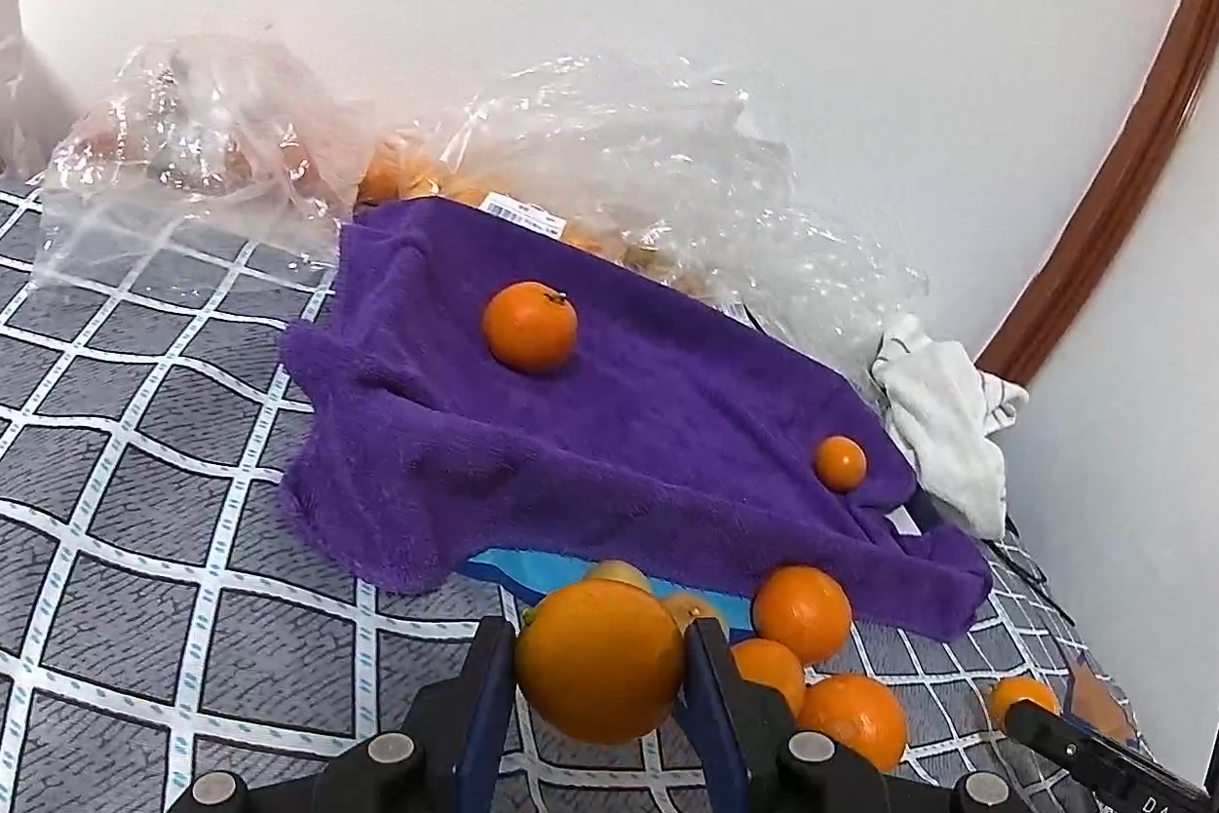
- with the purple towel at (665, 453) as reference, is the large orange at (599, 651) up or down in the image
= down
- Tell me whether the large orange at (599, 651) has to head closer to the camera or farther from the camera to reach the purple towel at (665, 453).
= farther
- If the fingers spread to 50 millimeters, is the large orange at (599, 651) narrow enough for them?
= yes
